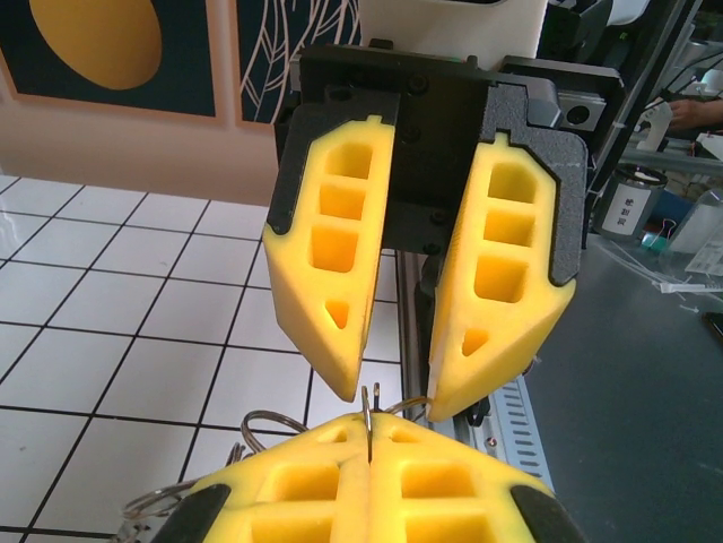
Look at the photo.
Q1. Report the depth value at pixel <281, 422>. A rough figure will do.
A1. About 17 inches

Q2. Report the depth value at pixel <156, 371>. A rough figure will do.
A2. About 18 inches

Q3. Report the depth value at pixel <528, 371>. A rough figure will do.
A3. About 20 inches

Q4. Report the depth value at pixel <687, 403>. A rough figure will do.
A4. About 20 inches

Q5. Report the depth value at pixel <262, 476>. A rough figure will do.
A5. About 3 inches

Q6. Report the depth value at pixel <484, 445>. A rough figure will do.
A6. About 17 inches

